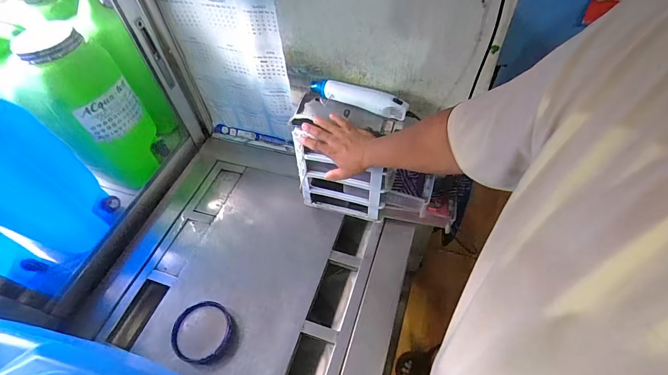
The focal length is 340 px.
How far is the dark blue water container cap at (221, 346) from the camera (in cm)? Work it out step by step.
Opposite edges: (170, 333), (236, 333)
Physical span ≈ 13.8 cm
Span in pixels = 236 - 170 = 66 px
Depth = focal length · physical span / span in pixels = 340 · 13.8 / 66 = 71.1 cm
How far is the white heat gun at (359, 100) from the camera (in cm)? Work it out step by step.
Opposite edges: (312, 81), (407, 111)
Physical span ≈ 21.8 cm
Span in pixels = √((407 - 312)² + (111 - 81)²) = 100 px
Depth = focal length · physical span / span in pixels = 340 · 21.8 / 100 = 74.1 cm
